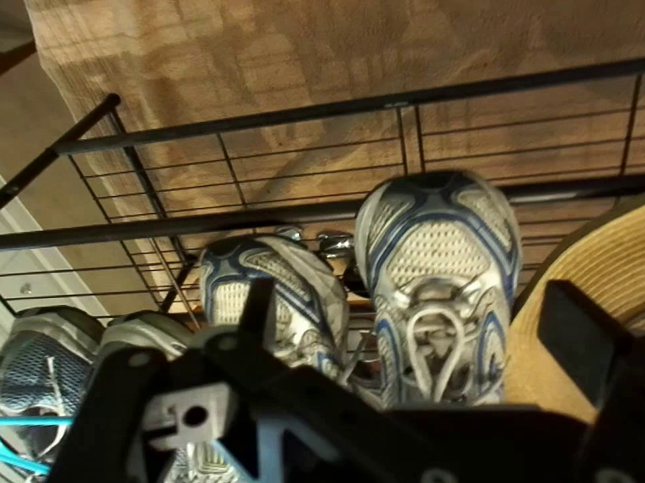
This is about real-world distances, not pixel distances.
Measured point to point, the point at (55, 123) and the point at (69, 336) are 1.45 m apart.
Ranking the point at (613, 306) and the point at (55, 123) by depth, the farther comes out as the point at (55, 123).
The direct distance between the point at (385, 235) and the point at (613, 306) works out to 0.16 m.
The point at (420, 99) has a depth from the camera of 0.47 m.
